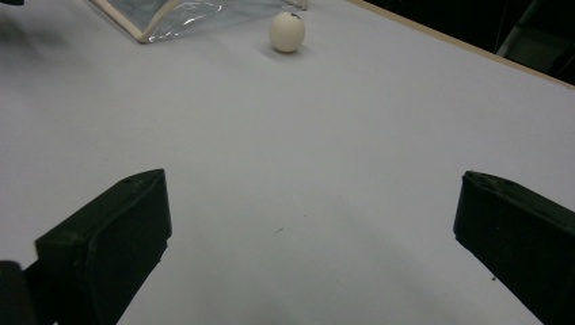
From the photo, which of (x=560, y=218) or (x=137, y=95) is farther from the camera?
(x=137, y=95)

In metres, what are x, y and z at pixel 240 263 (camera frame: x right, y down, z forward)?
(-0.024, 0.053, 0.153)

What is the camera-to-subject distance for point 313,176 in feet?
0.66

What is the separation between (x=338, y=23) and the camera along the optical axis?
40.6 cm

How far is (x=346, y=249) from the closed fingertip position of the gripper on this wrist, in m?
0.07

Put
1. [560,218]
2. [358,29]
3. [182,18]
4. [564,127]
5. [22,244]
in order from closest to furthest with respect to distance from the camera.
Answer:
1. [560,218]
2. [22,244]
3. [564,127]
4. [182,18]
5. [358,29]

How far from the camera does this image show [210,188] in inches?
7.28

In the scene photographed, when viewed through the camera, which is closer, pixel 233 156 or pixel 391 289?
pixel 391 289

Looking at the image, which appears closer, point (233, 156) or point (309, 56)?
point (233, 156)

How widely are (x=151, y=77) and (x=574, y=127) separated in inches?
15.80

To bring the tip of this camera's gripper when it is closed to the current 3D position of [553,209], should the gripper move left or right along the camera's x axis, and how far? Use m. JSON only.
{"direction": "right", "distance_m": 0.053}

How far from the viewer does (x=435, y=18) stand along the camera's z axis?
1495 mm

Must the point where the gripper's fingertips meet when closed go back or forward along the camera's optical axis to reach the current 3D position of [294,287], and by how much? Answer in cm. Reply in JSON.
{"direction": "forward", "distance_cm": 3.5}

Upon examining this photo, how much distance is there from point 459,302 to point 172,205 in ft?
0.54

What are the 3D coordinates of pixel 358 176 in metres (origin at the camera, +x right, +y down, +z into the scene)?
(0.050, 0.010, 0.206)

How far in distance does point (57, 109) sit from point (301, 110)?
0.19 metres

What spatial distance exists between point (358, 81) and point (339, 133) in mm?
90

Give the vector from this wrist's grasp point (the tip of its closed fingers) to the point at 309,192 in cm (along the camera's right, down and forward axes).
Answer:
(0.6, 1.4, 7.9)

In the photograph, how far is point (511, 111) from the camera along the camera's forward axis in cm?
29.1

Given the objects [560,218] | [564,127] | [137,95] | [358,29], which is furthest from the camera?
[358,29]

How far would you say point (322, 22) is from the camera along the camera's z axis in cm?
40.6

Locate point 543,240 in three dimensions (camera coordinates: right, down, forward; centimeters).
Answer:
(5.7, 1.8, 6.5)

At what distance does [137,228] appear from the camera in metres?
0.07

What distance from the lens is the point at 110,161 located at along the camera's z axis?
192mm

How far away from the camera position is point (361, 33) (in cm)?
39.2

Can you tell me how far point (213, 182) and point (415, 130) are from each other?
0.17 m

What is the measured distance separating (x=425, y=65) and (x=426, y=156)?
16.7 centimetres
